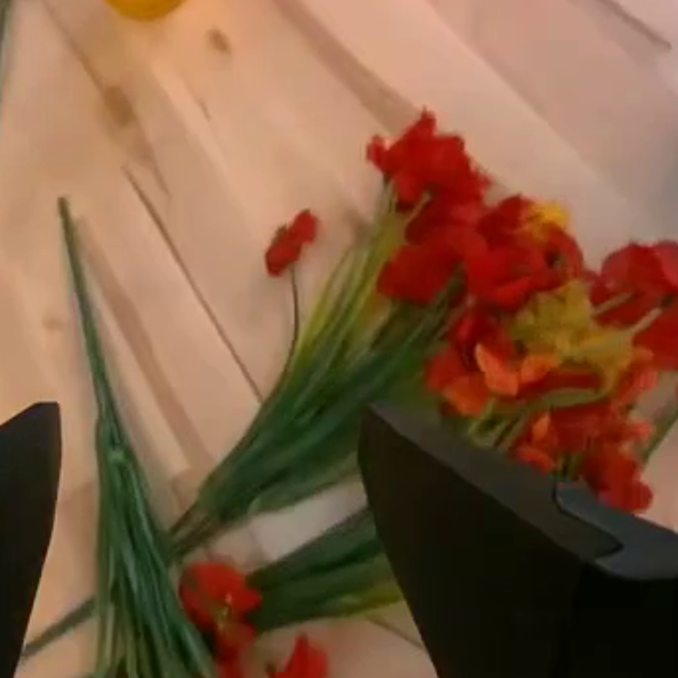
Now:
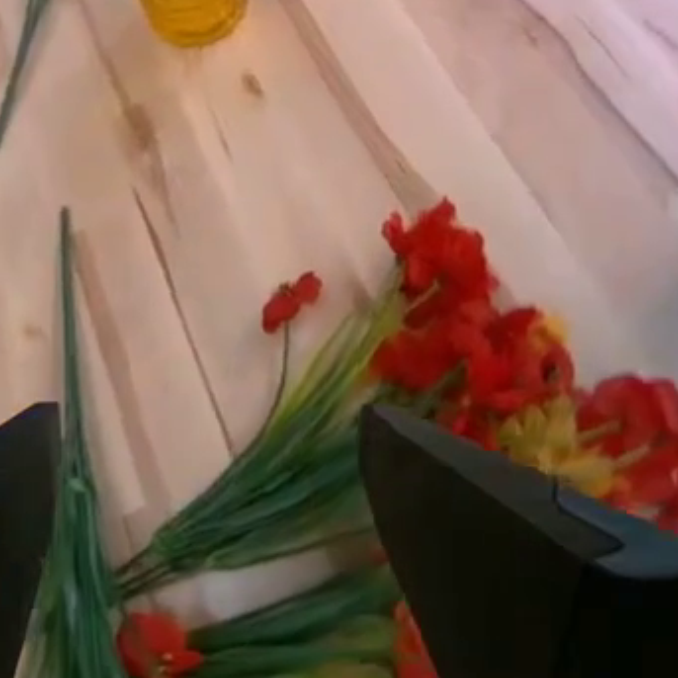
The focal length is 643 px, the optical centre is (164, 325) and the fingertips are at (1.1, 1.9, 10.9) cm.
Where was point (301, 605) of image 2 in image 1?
[348, 530]
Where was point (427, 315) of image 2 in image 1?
[424, 227]
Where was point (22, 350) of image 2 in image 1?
[47, 342]
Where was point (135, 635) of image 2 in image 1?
[196, 587]
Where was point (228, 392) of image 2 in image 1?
[246, 342]
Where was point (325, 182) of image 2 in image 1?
[305, 121]
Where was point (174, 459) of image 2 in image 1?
[206, 416]
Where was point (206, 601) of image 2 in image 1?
[260, 543]
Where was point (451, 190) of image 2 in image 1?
[429, 101]
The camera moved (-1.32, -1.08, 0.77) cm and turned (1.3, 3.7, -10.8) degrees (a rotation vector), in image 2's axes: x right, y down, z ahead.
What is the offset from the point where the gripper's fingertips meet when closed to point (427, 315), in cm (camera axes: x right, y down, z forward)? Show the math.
In image 1: (424, 227)
Lens distortion: small
Without the rotation = (424, 227) rotated by (-1.3, -3.7, 10.8) degrees = (388, 289)
Shift in x = 388 − 427 = -39 px
Pixels from centre = 388 − 164 = 224 px
Depth = (focal length × move right − pixels from centre × move ahead) / shift = (643 × (-1.32) − 224 × 0.77) / (-39) = (-848.76 − 172.48) / (-39) = -1021.24 / (-39) = 26.2 cm
Right of the camera = (x − centre x) × depth / focal length = (427 − 164) × 26.2 / 643 = 10.7 cm
Down from the camera = (y − centre y) × depth / focal length = (315 − 325) × 26.2 / 643 = -0.4 cm
Offset = (right, down, depth) − fingertips = (10.7, -0.4, 26.2) − (1.1, 1.9, 10.9) = (9.6, -2.3, 15.3) cm
Would the fingertips close on that exact spot? no
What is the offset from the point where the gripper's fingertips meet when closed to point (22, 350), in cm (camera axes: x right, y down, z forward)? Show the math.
In image 1: (47, 342)
Lens distortion: small
Without the rotation = (47, 342) rotated by (-1.3, -3.7, 10.8) degrees = (1, 330)
Shift in x = 1 − 22 = -21 px
Pixels from centre = 1 − 164 = -163 px
Depth = (focal length × move right − pixels from centre × move ahead) / shift = (643 × (-1.32) − (-163) × 0.77) / (-21) = (-848.76 − (-125.51)) / (-21) = -723.25 / (-21) = 34.4 cm
Right of the camera = (x − centre x) × depth / focal length = (22 − 164) × 34.4 / 643 = -7.6 cm
Down from the camera = (y − centre y) × depth / focal length = (350 − 325) × 34.4 / 643 = 1.3 cm
Offset = (right, down, depth) − fingertips = (-7.6, 1.3, 34.4) − (1.1, 1.9, 10.9) = (-8.7, -0.6, 23.5) cm
Would the fingertips close on that exact spot? no
